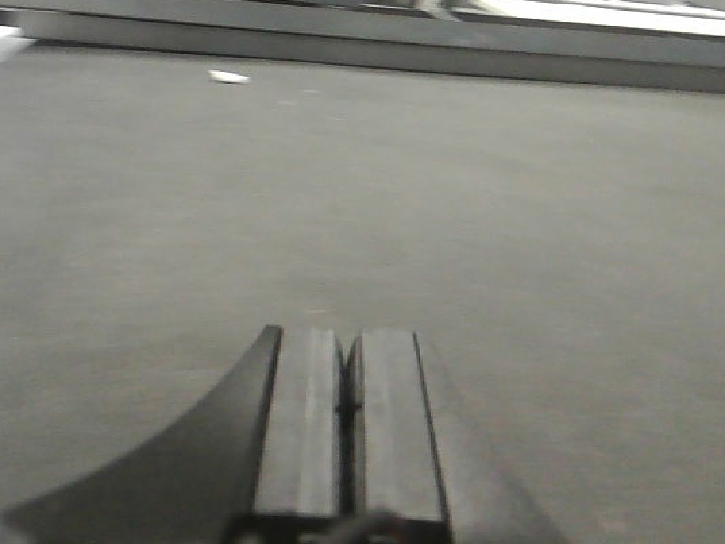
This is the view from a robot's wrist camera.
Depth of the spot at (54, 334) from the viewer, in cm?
It's about 34.0cm away.
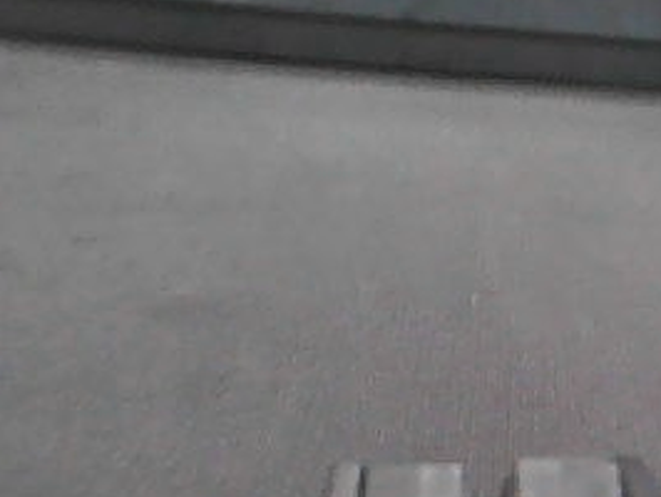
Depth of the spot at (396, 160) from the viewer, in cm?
It's about 77.9cm away.
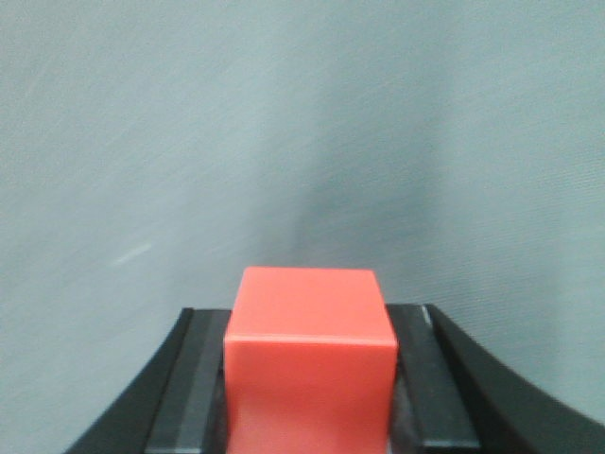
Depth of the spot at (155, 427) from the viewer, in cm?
It's about 7.3cm away.
